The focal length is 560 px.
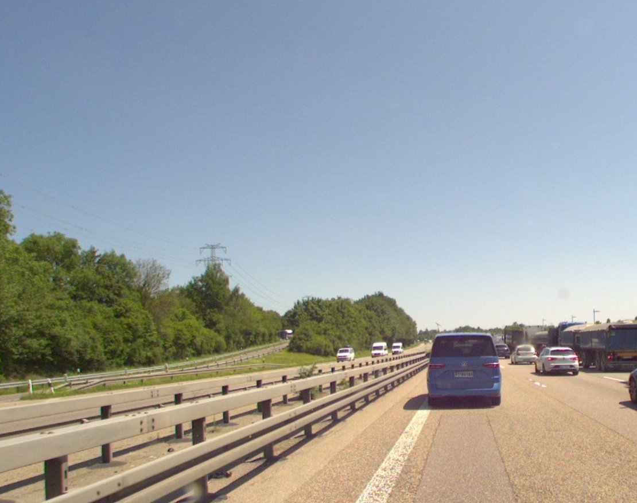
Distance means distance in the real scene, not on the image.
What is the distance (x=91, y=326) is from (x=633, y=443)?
2514 inches

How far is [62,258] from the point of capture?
70.8m

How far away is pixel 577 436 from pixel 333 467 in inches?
164

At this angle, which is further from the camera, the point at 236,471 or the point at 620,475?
the point at 236,471

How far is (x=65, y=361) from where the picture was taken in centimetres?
5827

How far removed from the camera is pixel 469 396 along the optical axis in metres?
13.5

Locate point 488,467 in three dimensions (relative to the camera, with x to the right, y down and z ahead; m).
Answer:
(2.04, 2.56, 6.21)

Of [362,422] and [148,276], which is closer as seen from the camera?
[362,422]

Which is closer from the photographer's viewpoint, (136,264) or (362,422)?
(362,422)

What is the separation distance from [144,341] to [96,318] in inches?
418

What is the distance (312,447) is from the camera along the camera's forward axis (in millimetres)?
8579

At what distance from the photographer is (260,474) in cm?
679

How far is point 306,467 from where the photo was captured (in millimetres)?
7058

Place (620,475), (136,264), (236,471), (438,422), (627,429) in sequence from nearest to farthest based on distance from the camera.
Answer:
(620,475) < (236,471) < (627,429) < (438,422) < (136,264)

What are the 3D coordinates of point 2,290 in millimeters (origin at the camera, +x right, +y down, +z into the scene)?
(-21802, 3255, 46364)

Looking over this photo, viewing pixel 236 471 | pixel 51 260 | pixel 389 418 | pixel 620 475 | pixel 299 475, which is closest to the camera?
pixel 620 475

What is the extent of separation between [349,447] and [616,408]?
7.09m

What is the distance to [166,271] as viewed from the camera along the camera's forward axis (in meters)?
81.8

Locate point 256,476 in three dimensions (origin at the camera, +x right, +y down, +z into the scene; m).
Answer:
(-0.72, 2.69, 6.77)

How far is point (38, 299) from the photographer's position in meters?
53.5

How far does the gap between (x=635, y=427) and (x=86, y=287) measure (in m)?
69.8

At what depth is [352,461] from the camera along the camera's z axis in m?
7.20

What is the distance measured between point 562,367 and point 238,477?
2187 cm
